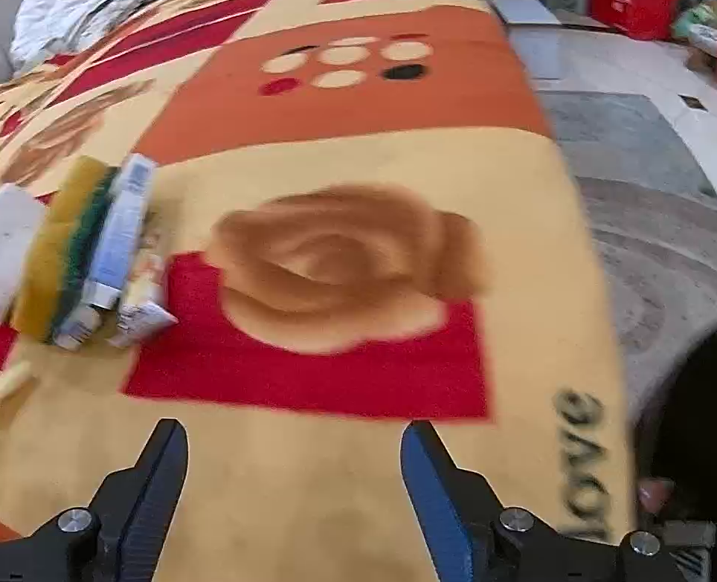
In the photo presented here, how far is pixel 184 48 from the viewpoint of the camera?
0.503 m

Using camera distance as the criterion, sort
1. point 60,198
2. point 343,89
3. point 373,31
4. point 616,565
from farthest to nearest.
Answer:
point 373,31 → point 343,89 → point 60,198 → point 616,565

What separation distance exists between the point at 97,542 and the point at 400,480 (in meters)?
0.107

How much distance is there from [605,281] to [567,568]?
0.157 m

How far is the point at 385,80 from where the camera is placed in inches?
12.89

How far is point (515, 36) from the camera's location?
3.820 feet

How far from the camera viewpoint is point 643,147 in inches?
39.01

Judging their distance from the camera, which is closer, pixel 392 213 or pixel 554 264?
pixel 554 264

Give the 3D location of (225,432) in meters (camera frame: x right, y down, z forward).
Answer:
(-0.052, 0.056, 0.170)

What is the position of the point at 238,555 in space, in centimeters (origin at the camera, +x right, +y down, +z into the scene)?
(-3.9, 9.3, 13.7)

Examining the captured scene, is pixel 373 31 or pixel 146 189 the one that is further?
pixel 373 31

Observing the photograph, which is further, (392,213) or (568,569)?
(392,213)

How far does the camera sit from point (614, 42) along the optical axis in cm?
142.4

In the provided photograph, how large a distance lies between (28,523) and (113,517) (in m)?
0.144

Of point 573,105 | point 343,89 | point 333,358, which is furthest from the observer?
point 573,105

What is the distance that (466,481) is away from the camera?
0.302 feet

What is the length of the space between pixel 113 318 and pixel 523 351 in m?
0.201

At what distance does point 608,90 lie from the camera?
1.183 meters

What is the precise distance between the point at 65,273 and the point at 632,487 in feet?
0.843

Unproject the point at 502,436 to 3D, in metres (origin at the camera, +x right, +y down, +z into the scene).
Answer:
(0.052, 0.050, 0.151)

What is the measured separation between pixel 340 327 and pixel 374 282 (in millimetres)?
27

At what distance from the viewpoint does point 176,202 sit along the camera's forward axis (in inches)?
10.79

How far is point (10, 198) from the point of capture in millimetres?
232
